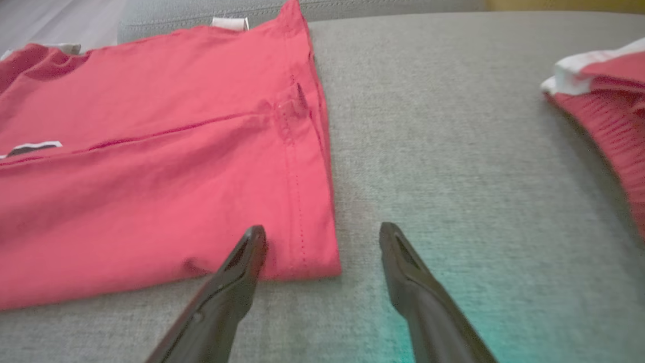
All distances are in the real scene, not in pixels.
Query: how far is it point (56,52) to point (520,7)
Result: approximately 0.523 m
Query: More than 0.2 m between the camera and point (23,339)?
Result: no
Query: What is the distance between point (23,339) and point (567,190), measured point to point?
Result: approximately 0.227 m
Query: quick check: point (56,52) or point (296,347) closer to cam?
Result: point (296,347)
